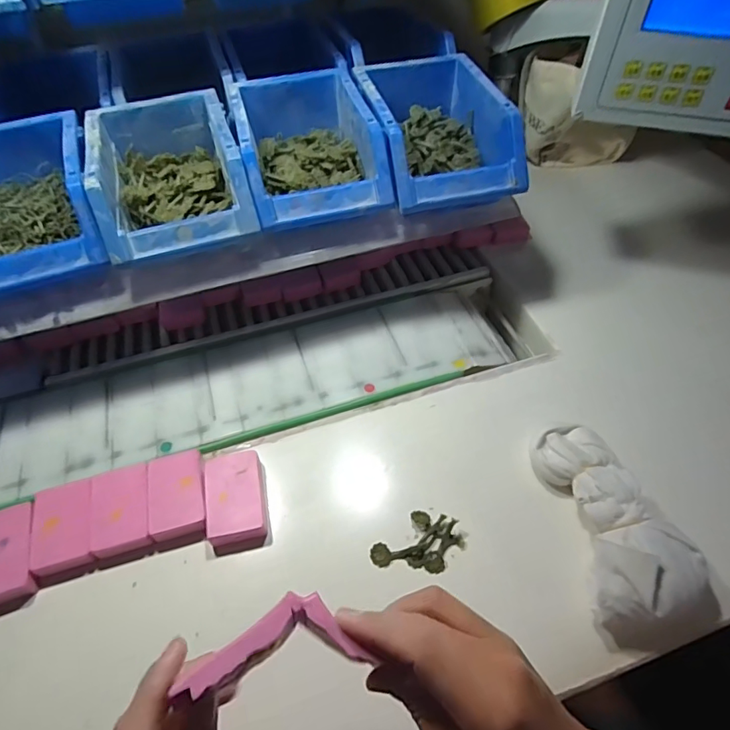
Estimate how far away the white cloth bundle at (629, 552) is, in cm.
37.3
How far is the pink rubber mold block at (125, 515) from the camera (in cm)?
39.5
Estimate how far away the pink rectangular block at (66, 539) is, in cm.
39.1
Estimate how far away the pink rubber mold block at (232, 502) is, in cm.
40.3
